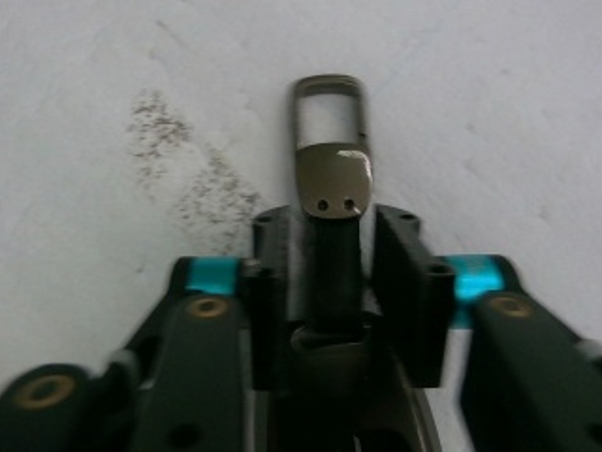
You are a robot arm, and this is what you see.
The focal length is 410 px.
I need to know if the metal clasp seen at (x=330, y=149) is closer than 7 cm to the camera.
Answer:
No.
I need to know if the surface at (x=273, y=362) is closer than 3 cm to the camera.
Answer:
No.
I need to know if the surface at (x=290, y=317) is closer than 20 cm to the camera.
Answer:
Yes.
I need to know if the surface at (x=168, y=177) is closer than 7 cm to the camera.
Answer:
No.
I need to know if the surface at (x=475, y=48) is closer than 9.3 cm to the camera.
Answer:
No.
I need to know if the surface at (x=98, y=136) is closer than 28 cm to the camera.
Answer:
Yes.
